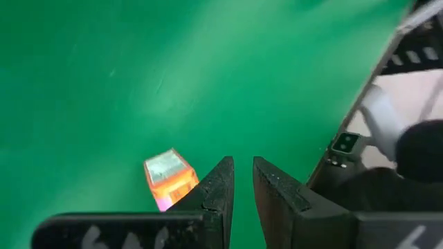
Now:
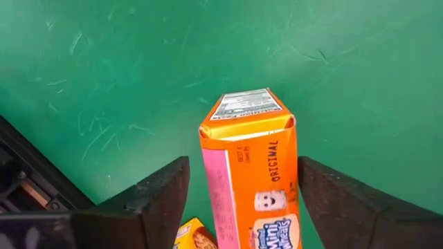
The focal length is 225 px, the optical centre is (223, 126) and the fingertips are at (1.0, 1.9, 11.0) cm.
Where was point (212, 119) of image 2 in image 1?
[153, 183]
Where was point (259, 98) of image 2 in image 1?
[171, 160]
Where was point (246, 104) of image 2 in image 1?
[165, 166]
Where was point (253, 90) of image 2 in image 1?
[163, 154]
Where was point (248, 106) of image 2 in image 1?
[167, 168]
